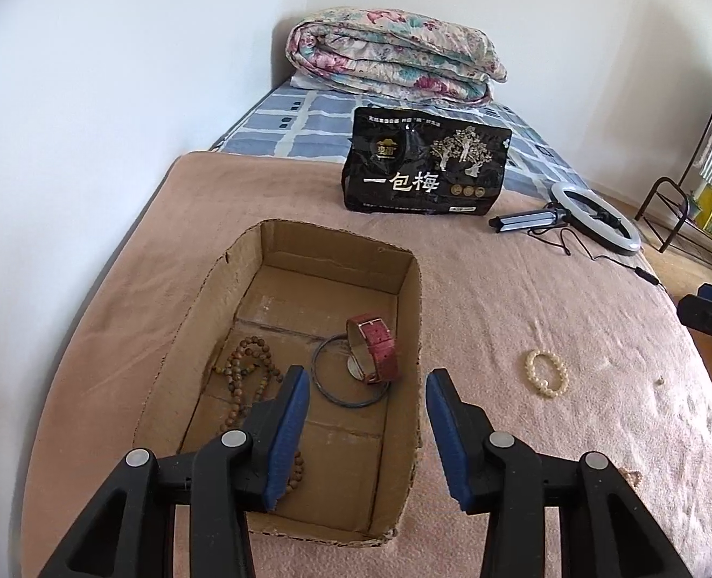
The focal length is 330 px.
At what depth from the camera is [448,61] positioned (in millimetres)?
876

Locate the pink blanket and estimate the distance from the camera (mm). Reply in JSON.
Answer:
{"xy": [553, 302], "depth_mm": 390}

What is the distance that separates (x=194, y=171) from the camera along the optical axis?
0.465m

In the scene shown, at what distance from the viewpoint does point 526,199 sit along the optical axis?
572 mm

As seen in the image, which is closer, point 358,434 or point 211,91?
point 358,434

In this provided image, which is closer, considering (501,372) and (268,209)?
(501,372)

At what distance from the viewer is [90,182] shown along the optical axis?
280 millimetres

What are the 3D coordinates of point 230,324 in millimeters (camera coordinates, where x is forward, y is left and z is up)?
(296, 118, -33)

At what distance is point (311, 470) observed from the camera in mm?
221

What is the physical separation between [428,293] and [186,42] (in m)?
0.555

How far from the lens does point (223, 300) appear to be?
28.5 cm

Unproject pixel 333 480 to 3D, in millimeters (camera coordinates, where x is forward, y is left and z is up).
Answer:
(217, 18, -142)

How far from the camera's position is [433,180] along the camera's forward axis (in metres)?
0.447

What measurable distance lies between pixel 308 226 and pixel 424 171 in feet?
0.693

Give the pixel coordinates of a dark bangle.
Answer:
(348, 377)

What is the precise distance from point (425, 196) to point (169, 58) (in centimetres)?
46.0

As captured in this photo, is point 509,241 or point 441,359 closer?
point 441,359

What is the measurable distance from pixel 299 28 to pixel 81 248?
35.57 inches

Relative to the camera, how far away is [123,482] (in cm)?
5.4

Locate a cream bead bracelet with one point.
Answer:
[546,373]

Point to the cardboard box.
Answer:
(407, 286)

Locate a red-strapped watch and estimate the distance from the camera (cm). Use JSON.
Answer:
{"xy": [375, 347], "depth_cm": 24.3}
